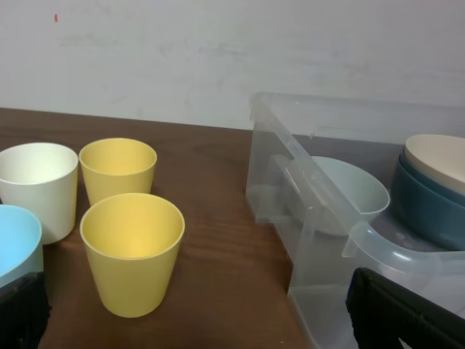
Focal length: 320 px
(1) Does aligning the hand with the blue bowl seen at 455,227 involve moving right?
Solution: Yes
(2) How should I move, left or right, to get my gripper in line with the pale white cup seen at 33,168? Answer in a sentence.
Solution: Aligning the TCP with the pale white cup seen at 33,168 requires a shift to the left.
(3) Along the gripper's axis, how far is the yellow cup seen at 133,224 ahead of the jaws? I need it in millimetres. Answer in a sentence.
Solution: The remaining forward travel before the fingers are even with the yellow cup seen at 133,224 is 155 mm.
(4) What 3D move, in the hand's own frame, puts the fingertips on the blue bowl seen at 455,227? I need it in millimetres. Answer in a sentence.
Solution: The TCP reaches the blue bowl seen at 455,227 after a tool-frame translation of 286 mm to the right, 127 mm down and 208 mm forward.
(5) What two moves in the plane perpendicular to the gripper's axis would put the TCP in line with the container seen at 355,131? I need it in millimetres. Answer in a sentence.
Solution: The in-plane displacement from the gripper axis to the container seen at 355,131 amounts to 209 mm to the right and 54 mm down.
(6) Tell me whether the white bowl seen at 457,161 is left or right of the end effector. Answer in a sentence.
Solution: To center on the white bowl seen at 457,161, the arm must translate right.
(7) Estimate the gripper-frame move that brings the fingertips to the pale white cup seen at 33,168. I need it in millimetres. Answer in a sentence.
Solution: Using the gripper's own axes, the move from the fingertips to the pale white cup seen at 33,168 is 164 mm to the left, 64 mm down and 223 mm forward.
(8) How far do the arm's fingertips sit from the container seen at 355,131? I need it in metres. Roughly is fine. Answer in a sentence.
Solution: The distance separating the container seen at 355,131 from the fingertips is 0.38 m.
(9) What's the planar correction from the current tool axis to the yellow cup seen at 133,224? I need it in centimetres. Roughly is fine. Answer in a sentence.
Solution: To center the yellow cup seen at 133,224 on the tool axis, the gripper moves 5 cm to the left and 9 cm down.
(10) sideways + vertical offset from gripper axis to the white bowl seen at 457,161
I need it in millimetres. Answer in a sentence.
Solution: The in-plane displacement from the gripper axis to the white bowl seen at 457,161 amounts to 313 mm to the right and 74 mm down.
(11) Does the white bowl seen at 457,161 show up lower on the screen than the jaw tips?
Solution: No.
